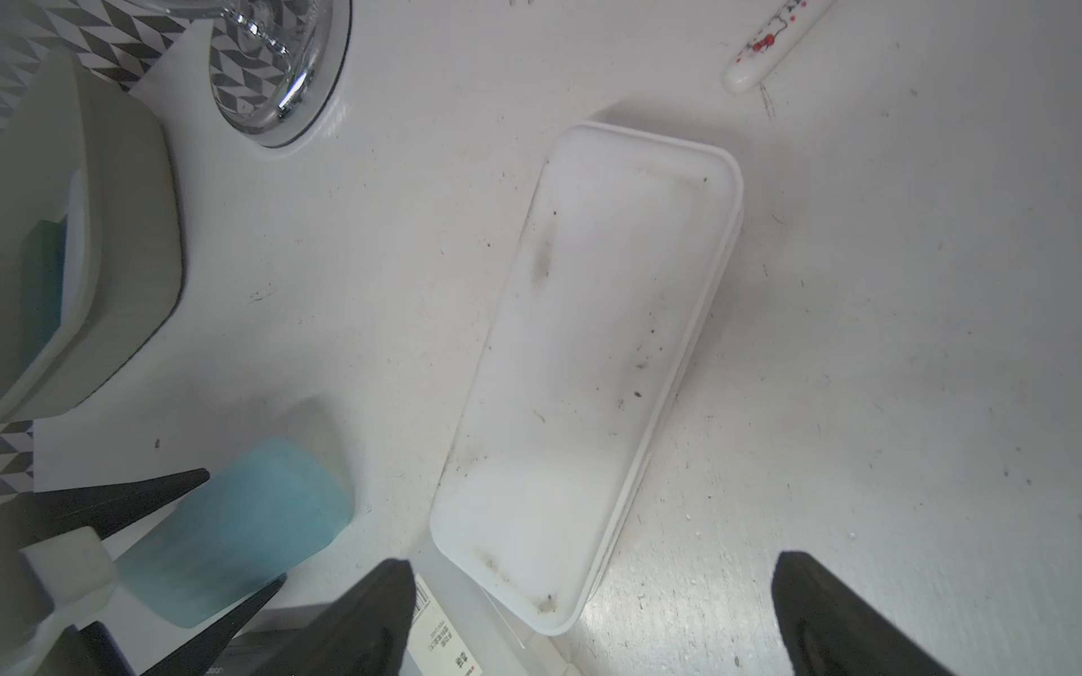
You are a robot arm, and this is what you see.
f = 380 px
Okay, and how long is the white case at pixel (598, 351)?
about 20.2 centimeters
Can I get the width of the white case at pixel (598, 351)?
about 8.6 centimeters
